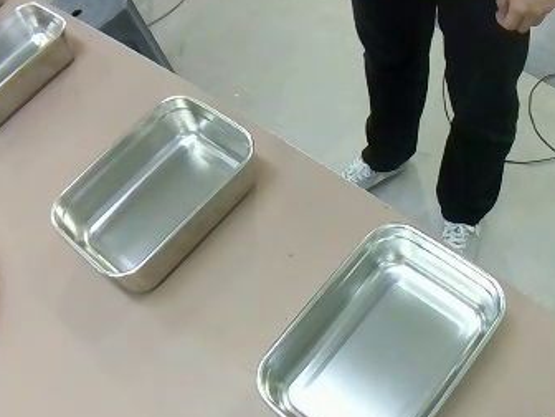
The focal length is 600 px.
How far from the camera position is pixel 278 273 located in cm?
53.4

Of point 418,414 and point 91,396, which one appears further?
point 91,396

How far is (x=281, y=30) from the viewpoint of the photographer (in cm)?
206.4

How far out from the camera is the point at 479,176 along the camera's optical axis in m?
1.303

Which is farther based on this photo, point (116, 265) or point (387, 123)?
point (387, 123)

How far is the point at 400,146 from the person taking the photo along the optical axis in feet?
4.969

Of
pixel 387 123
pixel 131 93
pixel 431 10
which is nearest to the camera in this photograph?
pixel 131 93

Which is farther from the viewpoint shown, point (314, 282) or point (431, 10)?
point (431, 10)

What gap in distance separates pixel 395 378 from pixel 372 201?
6.78 inches

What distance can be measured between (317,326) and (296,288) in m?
0.057

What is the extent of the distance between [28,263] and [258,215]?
0.247 m

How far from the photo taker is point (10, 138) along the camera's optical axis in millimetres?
691

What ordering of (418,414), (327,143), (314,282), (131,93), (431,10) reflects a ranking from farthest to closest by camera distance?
(327,143)
(431,10)
(131,93)
(314,282)
(418,414)

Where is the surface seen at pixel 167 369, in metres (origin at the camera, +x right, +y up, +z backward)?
(-0.098, -0.138, -0.502)

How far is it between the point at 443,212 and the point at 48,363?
1146 mm

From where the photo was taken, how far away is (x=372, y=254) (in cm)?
48.7

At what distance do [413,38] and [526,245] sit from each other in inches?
25.86

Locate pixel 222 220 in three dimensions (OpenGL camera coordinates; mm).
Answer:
(-53, -11, -569)

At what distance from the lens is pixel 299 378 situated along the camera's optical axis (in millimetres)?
475

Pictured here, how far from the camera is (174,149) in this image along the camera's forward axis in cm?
61.9

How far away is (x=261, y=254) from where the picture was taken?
548mm

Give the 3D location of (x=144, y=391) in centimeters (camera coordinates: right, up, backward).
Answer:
(-11.8, -15.6, -49.4)
